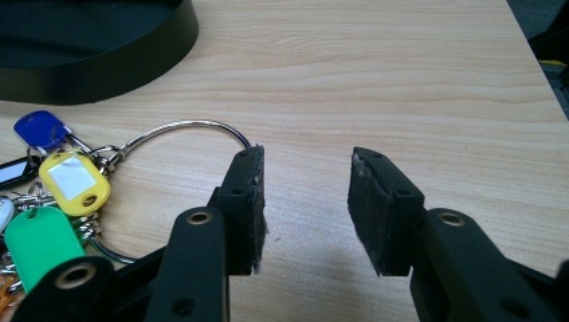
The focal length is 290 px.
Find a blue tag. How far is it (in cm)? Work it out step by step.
Pixel: (40, 128)
Endpoints: (28, 143), (54, 116)
Size in the image = sqrt((54 - 28)^2 + (143 - 116)^2) = 37 px
Physical size: about 2.2 cm
Distance = focal length * physical size / size in the image = 290 * 2.2 / 37 = 17.2 cm
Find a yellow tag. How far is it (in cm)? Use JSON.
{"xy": [75, 183], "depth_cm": 13.9}
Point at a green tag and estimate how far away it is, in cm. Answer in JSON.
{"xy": [40, 238], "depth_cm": 12.3}
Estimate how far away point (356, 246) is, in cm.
12.6
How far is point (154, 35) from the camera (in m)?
0.190
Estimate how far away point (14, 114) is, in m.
0.193
